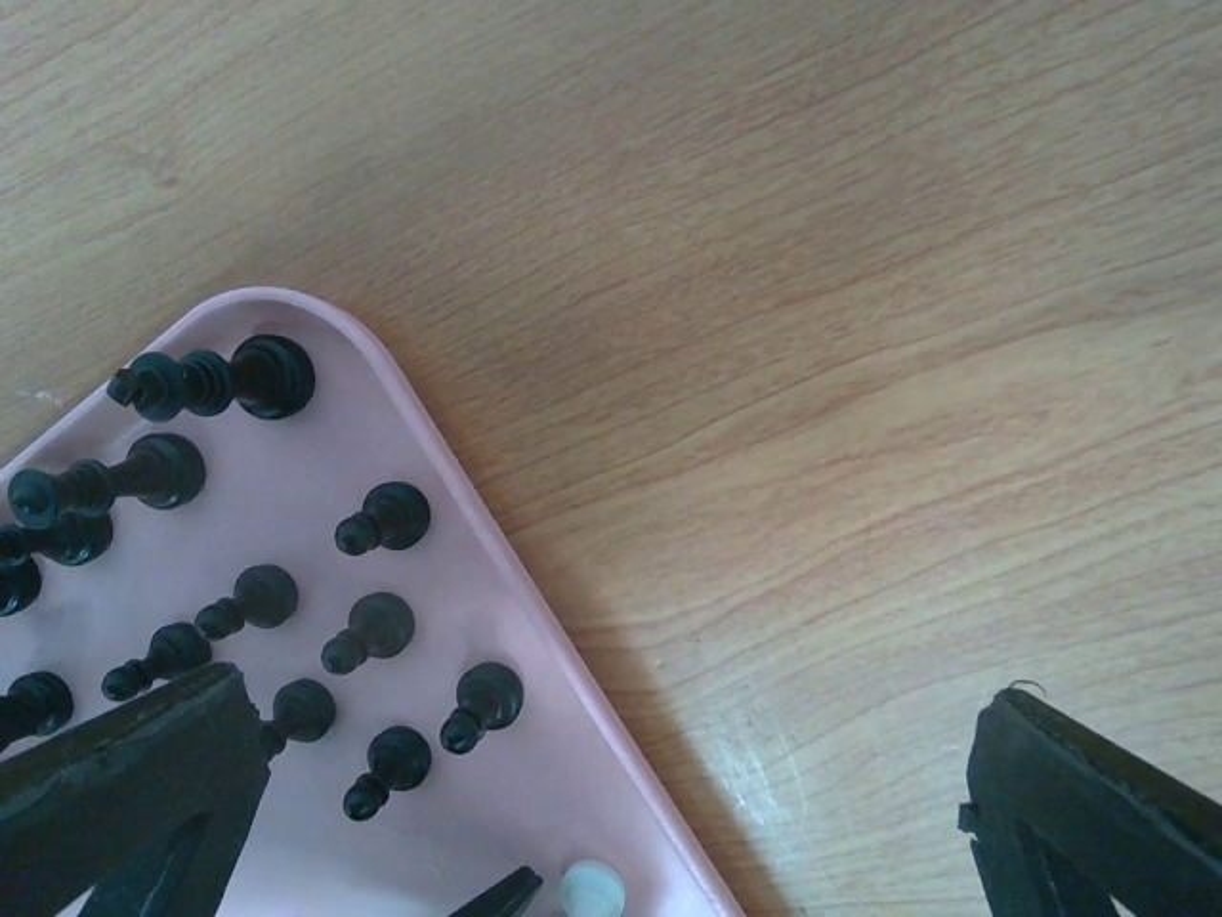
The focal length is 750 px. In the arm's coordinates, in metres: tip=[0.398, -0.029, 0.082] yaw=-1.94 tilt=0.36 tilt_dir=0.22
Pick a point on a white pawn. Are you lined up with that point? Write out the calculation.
White pawn: at (592, 887)
Spot straight below the gripper: (689, 562)
Gap right in the picture ≈ -0.020 m
Gap up in the picture ≈ -0.078 m
Picture right, in the arm's axes = (cos(yaw), sin(yaw)) = (cos(-1.94), sin(-1.94)) = (-0.361, -0.933)
Picture up, in the arm's axes = (-sin(yaw), cos(yaw)) = (0.933, -0.361)
Move = gap right × picture right + gap up × picture up = -0.020 × (-0.361, -0.933) + (-0.078) × (0.933, -0.361) = (-0.066, 0.047) m
Target = tip + move = (0.398, -0.029) + (-0.066, 0.047) = (0.332, 0.018) m
Distance to move = √((-0.066)² + 0.047²) = 0.081 m
Lined up (within 0.02 m)? 0.081 ≥ 0.02, so no
